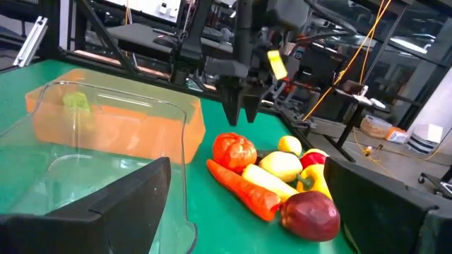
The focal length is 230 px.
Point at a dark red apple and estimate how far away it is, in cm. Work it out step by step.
Pixel: (309, 212)
Edges: (310, 191), (310, 240)
Apparent size = 240 - 191 = 49 px
Physical size ≈ 6.4 cm
Depth = focal length × physical size / apparent size = 230 × 6.4 / 49 = 30.0 cm
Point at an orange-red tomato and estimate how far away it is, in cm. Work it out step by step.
Pixel: (234, 151)
Edges: (214, 142), (254, 162)
Apparent size = √((254 - 214)² + (162 - 142)²) = 45 px
Physical size ≈ 8.0 cm
Depth = focal length × physical size / apparent size = 230 × 8.0 / 45 = 40.9 cm
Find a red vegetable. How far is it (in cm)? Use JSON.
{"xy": [261, 200], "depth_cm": 32.3}
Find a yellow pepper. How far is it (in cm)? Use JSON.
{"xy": [311, 180], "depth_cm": 38.2}
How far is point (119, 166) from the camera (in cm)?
34.0
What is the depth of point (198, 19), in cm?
63.6
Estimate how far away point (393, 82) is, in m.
4.070
